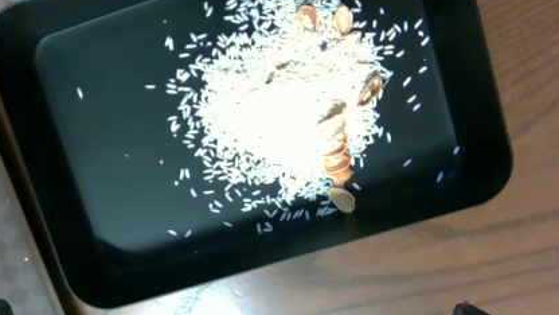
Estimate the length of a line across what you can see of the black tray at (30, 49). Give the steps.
Actual size ~ 27.6 cm
Edges: (25, 162), (482, 30)
Size in pixels = sqrt((482 - 25)**2 + (162 - 30)**2) = 476 px
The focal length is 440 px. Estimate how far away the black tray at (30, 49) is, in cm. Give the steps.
Distance from the camera = focal length * actual size / size in pixels = 440 * 27.6 / 476 = 25.5 cm
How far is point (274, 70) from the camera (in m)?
0.280
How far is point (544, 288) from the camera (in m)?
0.295
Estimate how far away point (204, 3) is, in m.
0.278
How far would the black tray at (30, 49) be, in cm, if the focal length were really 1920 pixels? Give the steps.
Distance from the camera = focal length * actual size / size in pixels = 1920 * 27.6 / 476 = 111.3 cm
